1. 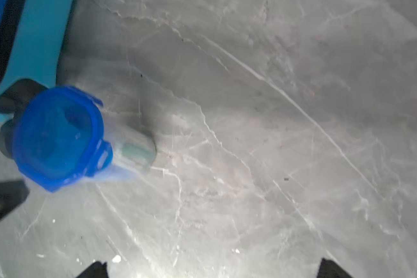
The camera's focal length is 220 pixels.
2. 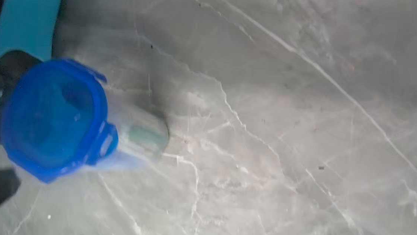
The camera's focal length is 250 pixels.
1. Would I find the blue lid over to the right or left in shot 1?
Left.
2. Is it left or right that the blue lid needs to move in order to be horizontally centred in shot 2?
Right.
